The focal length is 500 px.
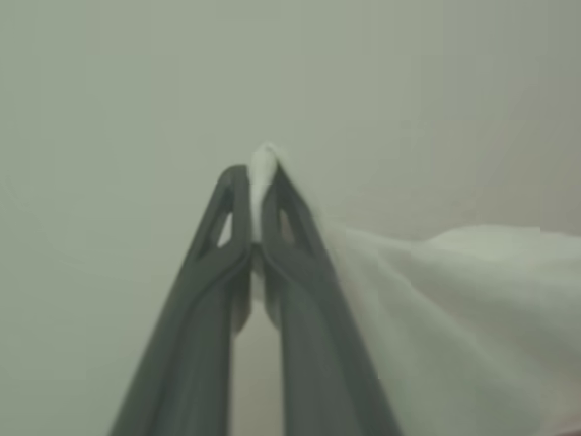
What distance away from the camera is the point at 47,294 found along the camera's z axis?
28.1cm

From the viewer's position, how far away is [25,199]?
10.68 inches

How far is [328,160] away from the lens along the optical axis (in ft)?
0.92

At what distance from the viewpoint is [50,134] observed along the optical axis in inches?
10.49

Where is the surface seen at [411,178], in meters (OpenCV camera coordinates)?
(0.068, -0.023, 0.284)

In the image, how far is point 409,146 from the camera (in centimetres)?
28.1

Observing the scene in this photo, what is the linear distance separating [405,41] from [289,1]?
2.73 inches

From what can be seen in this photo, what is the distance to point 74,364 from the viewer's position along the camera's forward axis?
29.0 cm

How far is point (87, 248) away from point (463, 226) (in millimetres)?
213

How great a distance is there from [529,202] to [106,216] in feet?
0.79

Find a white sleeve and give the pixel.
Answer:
(546,322)

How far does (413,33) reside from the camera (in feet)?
0.89

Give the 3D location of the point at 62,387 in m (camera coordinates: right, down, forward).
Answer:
(-0.129, 0.095, 0.292)

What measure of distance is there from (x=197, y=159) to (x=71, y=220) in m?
0.08

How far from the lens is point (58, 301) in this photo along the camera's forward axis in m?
0.28
